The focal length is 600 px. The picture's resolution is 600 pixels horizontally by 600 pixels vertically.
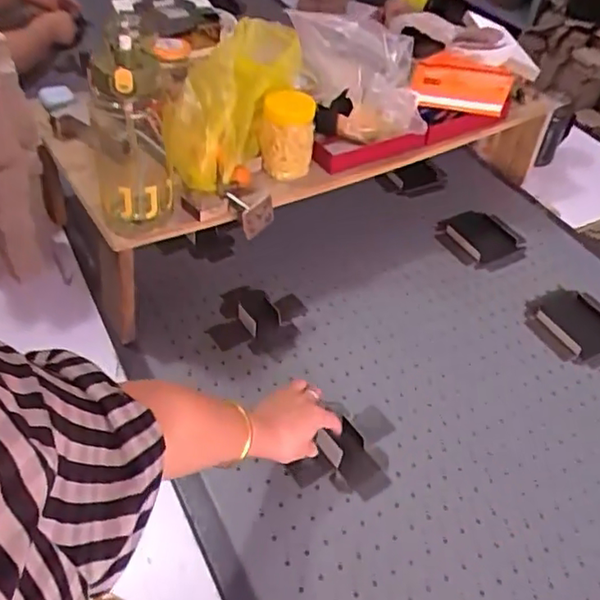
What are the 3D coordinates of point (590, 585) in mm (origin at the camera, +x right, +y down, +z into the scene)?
(324, 319, 673)

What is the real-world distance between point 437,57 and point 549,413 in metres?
0.58

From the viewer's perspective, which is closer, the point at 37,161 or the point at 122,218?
the point at 122,218

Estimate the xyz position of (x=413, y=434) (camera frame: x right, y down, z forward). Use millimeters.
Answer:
(150, 177, 795)

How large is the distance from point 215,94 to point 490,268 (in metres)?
0.55

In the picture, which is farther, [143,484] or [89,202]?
[89,202]

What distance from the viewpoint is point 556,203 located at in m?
1.24

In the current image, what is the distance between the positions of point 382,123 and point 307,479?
0.58 m

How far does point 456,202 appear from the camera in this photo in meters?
1.25

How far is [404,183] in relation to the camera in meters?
1.24

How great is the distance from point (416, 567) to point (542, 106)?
846mm

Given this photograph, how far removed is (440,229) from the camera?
114.3 centimetres

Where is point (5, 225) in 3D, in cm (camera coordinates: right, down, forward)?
(-45.8, -11.6, 93.7)

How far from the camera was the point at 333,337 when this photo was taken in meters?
0.92

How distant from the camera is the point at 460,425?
0.80 metres

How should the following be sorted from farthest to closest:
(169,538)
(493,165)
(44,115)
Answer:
(493,165), (44,115), (169,538)

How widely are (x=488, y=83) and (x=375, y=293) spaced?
39.4cm

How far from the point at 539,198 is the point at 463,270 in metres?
0.31

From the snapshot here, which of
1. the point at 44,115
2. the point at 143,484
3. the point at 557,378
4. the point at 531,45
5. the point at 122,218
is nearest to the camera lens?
the point at 143,484

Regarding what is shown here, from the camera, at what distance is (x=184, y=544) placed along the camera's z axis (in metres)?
0.69

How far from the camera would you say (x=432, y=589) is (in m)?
0.66

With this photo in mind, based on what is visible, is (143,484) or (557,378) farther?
(557,378)

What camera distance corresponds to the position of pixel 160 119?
2.931 feet
